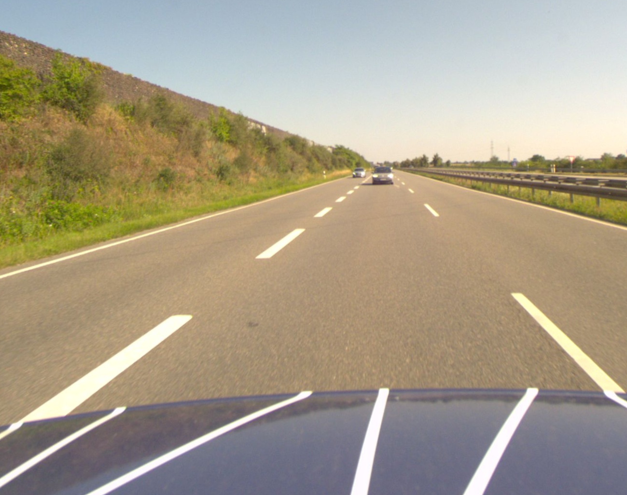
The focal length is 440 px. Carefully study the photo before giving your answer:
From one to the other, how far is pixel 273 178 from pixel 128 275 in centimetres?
3277

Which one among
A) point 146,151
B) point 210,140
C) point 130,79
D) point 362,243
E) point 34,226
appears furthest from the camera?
point 210,140

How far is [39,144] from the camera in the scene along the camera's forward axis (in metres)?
17.1

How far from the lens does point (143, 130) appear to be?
24.2 m

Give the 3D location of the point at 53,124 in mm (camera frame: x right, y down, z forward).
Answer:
(-9613, -4795, 17876)

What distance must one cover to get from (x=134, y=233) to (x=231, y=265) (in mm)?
5413

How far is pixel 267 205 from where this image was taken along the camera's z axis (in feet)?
68.4

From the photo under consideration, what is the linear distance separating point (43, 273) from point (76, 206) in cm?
791

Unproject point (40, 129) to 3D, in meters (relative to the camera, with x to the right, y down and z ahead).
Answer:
(-9.93, -4.56, 17.70)

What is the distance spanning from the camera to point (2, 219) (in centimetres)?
1297

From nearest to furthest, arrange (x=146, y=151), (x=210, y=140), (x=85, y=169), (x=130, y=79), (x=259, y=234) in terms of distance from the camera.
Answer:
(x=259, y=234) → (x=85, y=169) → (x=146, y=151) → (x=130, y=79) → (x=210, y=140)

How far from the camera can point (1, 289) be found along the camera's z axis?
7.78 m

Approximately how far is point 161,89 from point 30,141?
1517 cm

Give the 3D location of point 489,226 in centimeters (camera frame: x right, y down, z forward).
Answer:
(457, -51, 1080)

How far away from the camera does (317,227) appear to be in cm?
1242

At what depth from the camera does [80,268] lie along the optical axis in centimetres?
888

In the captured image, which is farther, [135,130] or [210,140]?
[210,140]

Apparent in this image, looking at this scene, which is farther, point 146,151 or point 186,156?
point 186,156

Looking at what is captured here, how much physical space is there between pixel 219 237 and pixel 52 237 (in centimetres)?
521

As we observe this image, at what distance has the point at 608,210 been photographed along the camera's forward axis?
12220 millimetres

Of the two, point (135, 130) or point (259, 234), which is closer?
point (259, 234)

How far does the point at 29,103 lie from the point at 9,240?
22.8 feet

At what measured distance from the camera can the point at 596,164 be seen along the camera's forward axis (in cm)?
5794
